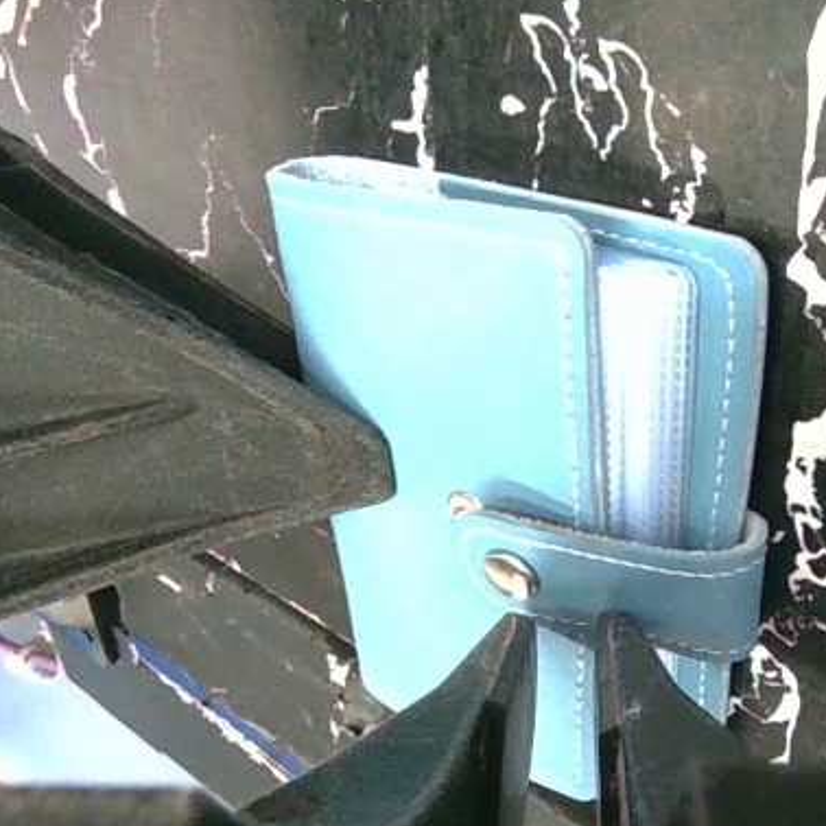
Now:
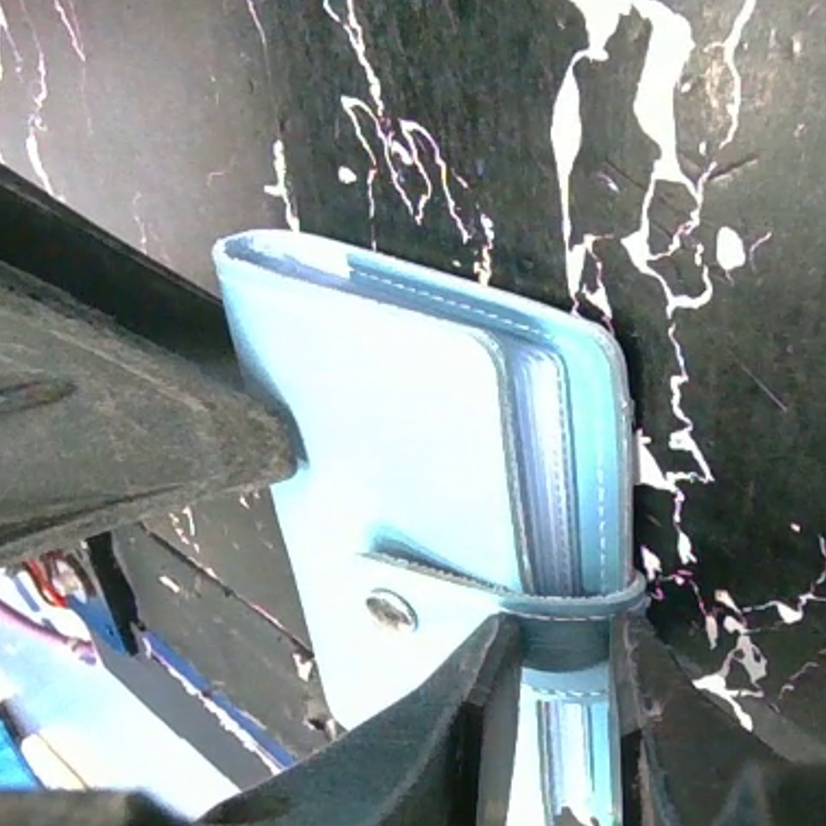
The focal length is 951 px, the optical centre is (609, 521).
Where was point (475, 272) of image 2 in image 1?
[671, 211]
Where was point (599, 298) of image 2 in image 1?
out of view
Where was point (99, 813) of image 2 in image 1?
on the gripper
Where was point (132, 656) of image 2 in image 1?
[111, 664]
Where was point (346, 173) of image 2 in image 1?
[511, 103]
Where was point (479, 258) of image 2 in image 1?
[680, 197]
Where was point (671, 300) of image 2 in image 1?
out of view
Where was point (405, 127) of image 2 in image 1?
[605, 48]
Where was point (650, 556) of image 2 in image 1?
out of view
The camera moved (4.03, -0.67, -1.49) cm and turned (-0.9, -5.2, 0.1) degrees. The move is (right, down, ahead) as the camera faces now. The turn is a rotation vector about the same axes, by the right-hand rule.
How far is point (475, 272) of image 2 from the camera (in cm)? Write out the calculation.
Same point in image 1: (671, 211)
Lens distortion: small
With the camera's turn undone = (671, 211) rotated by (0.9, 5.2, -0.1) degrees = (758, 191)
Parallax in x = 758 - 475 = 283 px
Pixels from centre = 758 - 609 = 149 px
Depth = (focal length * move right - pixels from centre * move ahead) / parallax = (951 * 4.03 - 149 * (-1.49)) / 283 = (3832.53 - (-222.01)) / 283 = 4054.54 / 283 = 14.3 cm
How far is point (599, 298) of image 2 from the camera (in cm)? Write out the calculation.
Same point in image 1: out of view, so can't triangulate
Estimated depth ≈ 12.9 cm
